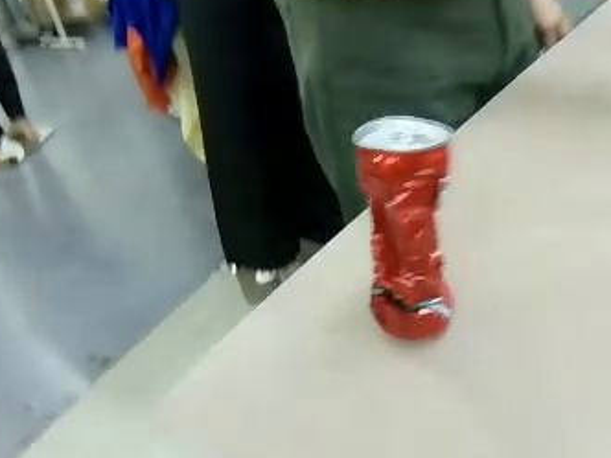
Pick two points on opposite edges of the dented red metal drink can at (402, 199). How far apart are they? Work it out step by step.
True span ≈ 13.1 cm
Edge pixels: (402, 116), (402, 339)
Span in the image = 339 − 116 = 223 px
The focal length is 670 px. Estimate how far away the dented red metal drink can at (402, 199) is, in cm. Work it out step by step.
Distance = focal length × true span / span in the image = 670 × 13.1 / 223 = 39.4 cm
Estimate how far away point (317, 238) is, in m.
1.74
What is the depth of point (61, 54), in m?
4.01
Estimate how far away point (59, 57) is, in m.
3.94
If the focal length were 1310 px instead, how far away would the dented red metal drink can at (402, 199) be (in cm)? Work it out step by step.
Distance = focal length × true span / span in the image = 1310 × 13.1 / 223 = 77.0 cm
